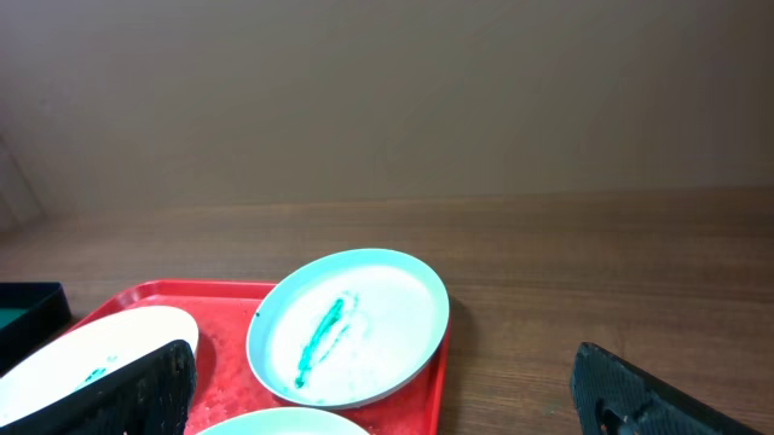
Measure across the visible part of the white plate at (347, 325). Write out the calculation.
True span ≈ 17.8 cm
Edges: (255, 375), (440, 283)
Span in the image = √((440 − 255)² + (375 − 283)²) = 207 px
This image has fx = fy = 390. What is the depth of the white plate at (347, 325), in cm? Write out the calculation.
Distance from the camera = focal length × true span / span in the image = 390 × 17.8 / 207 = 33.5 cm
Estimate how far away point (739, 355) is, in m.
0.29
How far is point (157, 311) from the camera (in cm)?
41.5
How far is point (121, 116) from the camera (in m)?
0.71
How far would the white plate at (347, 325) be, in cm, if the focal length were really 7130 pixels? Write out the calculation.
Distance from the camera = focal length × true span / span in the image = 7130 × 17.8 / 207 = 613.1 cm
